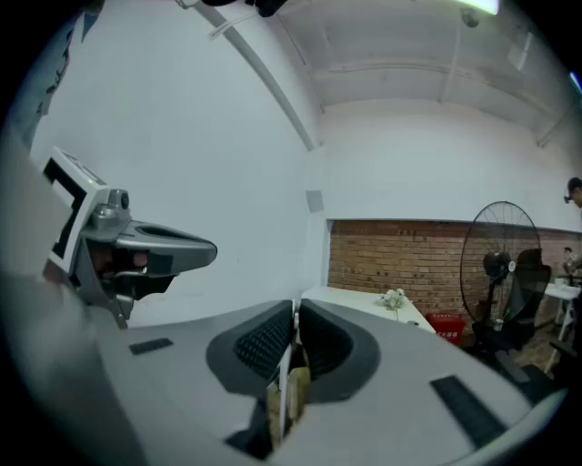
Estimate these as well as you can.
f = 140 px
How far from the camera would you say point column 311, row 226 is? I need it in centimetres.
135.6
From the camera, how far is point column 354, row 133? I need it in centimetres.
131.6
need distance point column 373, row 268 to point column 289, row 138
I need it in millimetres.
1418
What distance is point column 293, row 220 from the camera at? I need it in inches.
41.7
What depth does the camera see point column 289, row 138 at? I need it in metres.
1.002
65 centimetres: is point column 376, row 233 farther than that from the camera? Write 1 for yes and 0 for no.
1
